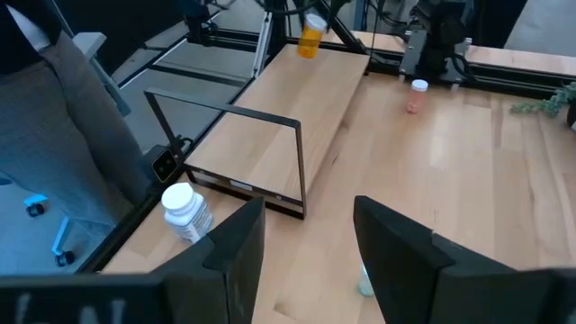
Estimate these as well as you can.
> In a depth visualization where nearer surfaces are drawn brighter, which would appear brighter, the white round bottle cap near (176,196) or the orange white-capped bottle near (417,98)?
the white round bottle cap
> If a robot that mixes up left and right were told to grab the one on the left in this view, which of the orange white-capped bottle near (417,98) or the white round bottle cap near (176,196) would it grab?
the orange white-capped bottle
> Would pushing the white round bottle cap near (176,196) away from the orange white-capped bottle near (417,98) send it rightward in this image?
no
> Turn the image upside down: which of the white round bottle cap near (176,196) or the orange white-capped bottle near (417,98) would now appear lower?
the orange white-capped bottle
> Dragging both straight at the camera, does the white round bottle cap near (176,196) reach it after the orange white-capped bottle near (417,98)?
no
